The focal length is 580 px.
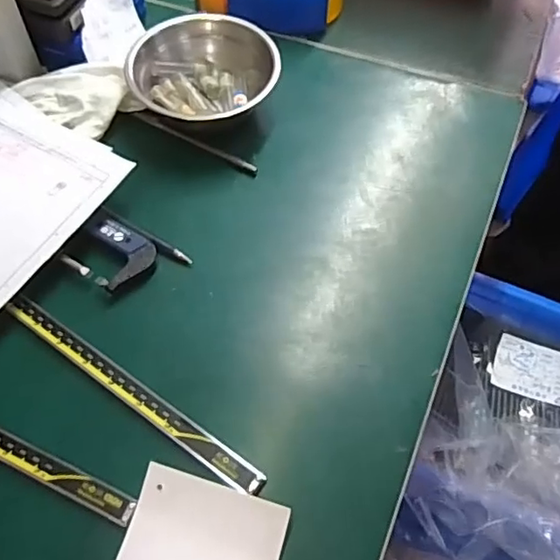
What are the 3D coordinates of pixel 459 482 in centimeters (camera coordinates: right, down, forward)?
(20.3, 22.9, 65.7)

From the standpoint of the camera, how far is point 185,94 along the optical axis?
1.668 ft

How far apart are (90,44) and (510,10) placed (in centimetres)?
47.2

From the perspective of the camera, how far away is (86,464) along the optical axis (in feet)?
1.175

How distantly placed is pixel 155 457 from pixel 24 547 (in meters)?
0.090

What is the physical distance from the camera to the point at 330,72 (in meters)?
0.559

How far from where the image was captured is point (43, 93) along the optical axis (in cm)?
51.5

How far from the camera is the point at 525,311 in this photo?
807mm

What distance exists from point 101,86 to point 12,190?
12.8 cm

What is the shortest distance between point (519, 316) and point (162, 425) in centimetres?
60.9

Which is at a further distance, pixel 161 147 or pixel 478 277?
pixel 478 277

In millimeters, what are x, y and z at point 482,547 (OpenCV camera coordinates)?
(214, 284, 616)

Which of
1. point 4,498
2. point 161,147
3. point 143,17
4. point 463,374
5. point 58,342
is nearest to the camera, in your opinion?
point 4,498

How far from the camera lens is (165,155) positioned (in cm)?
50.2

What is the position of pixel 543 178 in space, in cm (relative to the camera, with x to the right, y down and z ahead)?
(45.6, -17.5, 101.9)

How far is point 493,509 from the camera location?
633 mm

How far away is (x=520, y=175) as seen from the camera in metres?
1.263

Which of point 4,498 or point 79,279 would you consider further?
point 79,279

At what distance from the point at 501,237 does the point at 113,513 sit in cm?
99.5

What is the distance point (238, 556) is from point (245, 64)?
0.401 m

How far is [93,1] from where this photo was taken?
528 mm

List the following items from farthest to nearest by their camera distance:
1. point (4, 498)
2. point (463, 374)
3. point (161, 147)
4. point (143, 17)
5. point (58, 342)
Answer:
point (463, 374)
point (143, 17)
point (161, 147)
point (58, 342)
point (4, 498)
